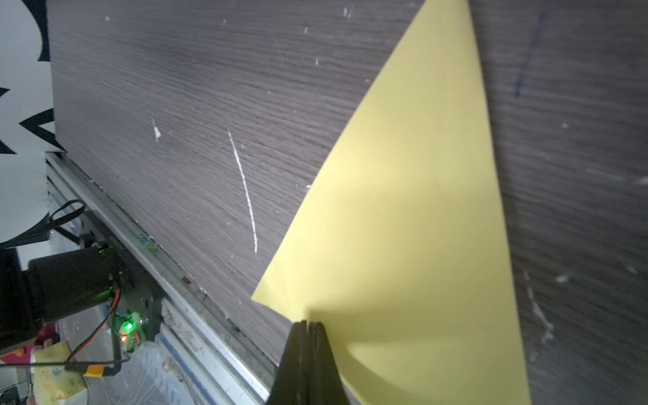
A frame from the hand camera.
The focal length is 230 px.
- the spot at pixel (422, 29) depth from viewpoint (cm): 8.5
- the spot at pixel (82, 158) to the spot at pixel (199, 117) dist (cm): 28.3
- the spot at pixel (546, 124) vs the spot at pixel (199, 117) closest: spot at pixel (546, 124)
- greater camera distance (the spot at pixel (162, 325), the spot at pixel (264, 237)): spot at pixel (162, 325)
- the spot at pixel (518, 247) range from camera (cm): 8.1
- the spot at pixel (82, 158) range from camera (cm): 31.6
